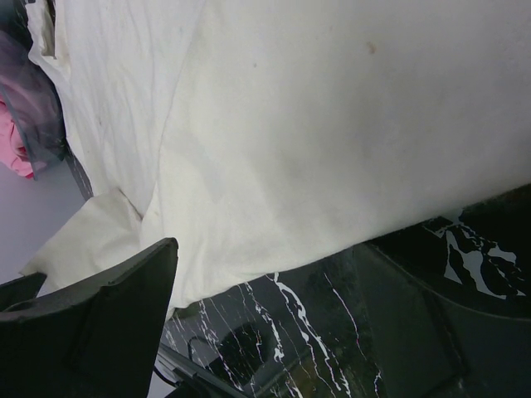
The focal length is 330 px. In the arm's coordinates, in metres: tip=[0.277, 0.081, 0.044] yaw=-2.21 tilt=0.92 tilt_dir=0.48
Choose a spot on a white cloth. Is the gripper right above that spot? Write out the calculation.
White cloth: at (274, 134)
Where the gripper would land: (309, 221)
Offset right in the image: about -0.026 m
Offset up in the image: about 0.040 m
Image right, in the arm's axes = (cos(yaw), sin(yaw)) = (cos(-2.21), sin(-2.21)) = (-0.597, -0.803)
Image up, in the arm's axes = (-sin(yaw), cos(yaw)) = (0.803, -0.597)
Move = offset right * image right + offset up * image up = -0.026 * (-0.597, -0.803) + 0.040 * (0.803, -0.597) = (0.048, -0.003) m
New position = tip + move = (0.277, 0.081) + (0.048, -0.003) = (0.325, 0.078) m
Length of the move = sqrt(0.048^2 + (-0.003)^2) = 0.048 m
Lined up (within 0.02 m)? 0.048 >= 0.02, so no
